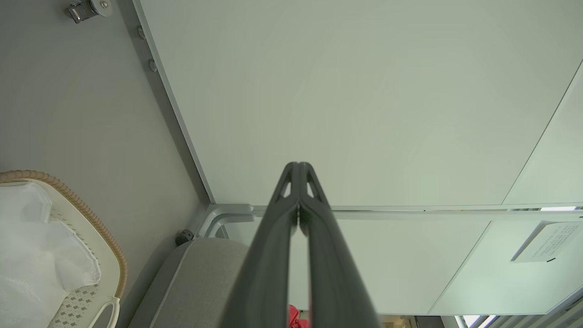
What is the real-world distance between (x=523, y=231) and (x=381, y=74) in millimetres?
882

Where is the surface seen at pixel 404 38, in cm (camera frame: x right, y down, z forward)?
(26.6, -28.0, 51.7)

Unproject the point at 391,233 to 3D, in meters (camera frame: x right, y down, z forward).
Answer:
(0.409, 0.312, 0.902)

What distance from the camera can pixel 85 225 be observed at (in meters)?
0.353

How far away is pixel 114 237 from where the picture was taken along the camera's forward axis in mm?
541

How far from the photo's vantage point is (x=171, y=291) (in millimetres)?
582

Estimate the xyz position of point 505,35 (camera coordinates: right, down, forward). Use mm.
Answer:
(494, -281, 485)

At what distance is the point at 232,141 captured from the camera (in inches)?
29.08

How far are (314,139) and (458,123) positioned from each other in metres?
0.410

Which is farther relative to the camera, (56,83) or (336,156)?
(336,156)

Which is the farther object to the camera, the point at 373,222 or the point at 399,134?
the point at 373,222

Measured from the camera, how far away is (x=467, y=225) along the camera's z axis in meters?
0.839

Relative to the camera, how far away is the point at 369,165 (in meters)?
0.746

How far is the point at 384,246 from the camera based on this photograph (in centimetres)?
95.4

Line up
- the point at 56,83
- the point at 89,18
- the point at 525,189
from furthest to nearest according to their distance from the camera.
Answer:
the point at 525,189 → the point at 89,18 → the point at 56,83

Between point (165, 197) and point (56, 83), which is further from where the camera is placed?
point (165, 197)

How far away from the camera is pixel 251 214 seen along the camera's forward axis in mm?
924

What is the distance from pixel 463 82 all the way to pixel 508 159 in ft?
1.093

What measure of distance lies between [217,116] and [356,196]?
1.867 ft

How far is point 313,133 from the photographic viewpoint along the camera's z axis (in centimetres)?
69.8

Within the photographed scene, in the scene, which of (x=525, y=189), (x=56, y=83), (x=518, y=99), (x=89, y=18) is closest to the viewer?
(x=56, y=83)

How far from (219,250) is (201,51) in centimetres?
58.6

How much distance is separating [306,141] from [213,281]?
486 mm
